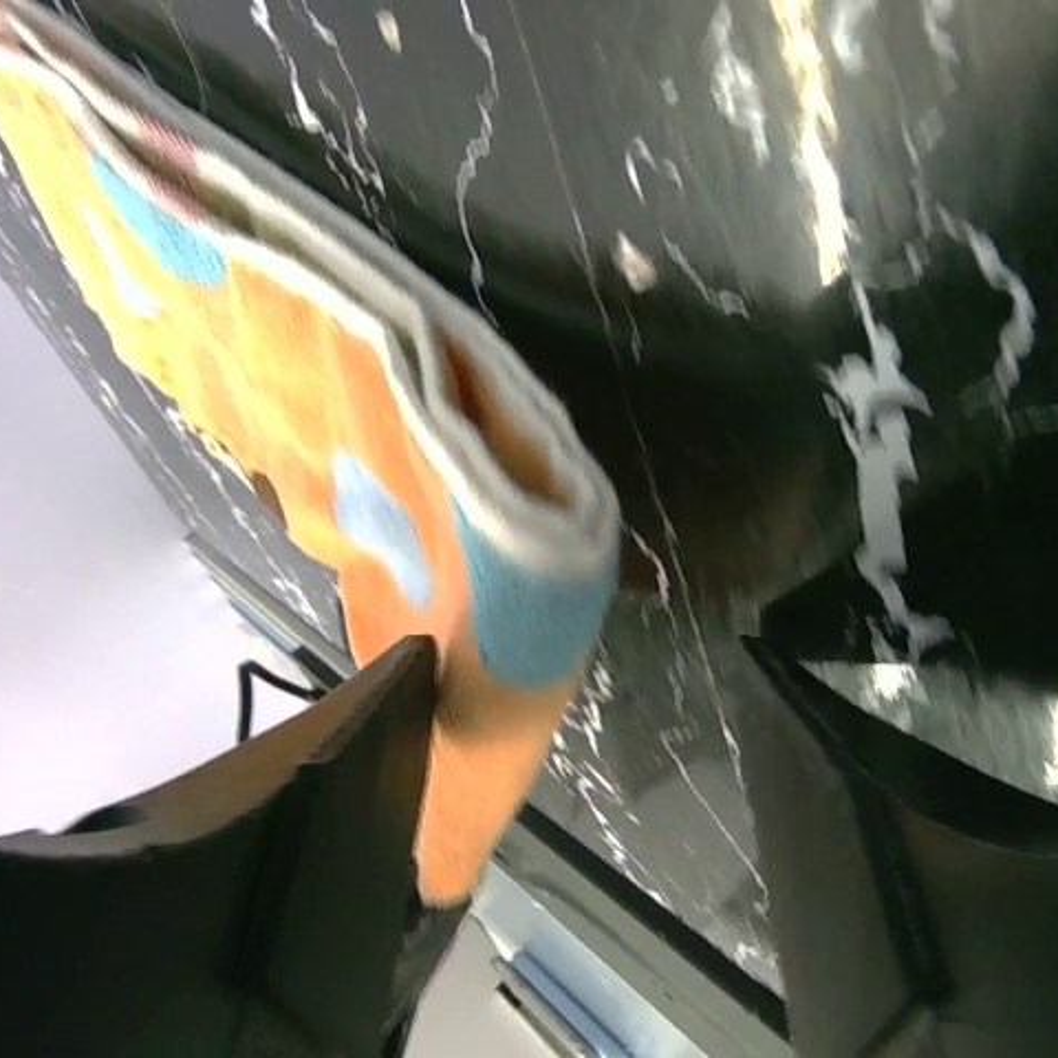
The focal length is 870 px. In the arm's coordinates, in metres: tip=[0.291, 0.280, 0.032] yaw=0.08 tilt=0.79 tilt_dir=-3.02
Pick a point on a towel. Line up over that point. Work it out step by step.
Towel: pixel (380, 417)
Spot straight below the gripper: (582, 650)
Offset right in the image ~ -0.051 m
Offset up in the image ~ 0.021 m
Image right, in the arm's axes = (cos(yaw), sin(yaw)) = (cos(0.08), sin(0.08)) = (0.997, 0.080)
Image up, in the arm's axes = (-sin(yaw), cos(yaw)) = (-0.080, 0.997)
Move = offset right * image right + offset up * image up = -0.051 * (0.997, 0.080) + 0.021 * (-0.080, 0.997) = (-0.053, 0.017) m
Target = tip + move = (0.291, 0.280) + (-0.053, 0.017) = (0.238, 0.297) m
Distance to move = sqrt((-0.053)**2 + 0.017**2) = 0.056 m
Lined up already (within 0.02 m)? 0.056 >= 0.02, so no
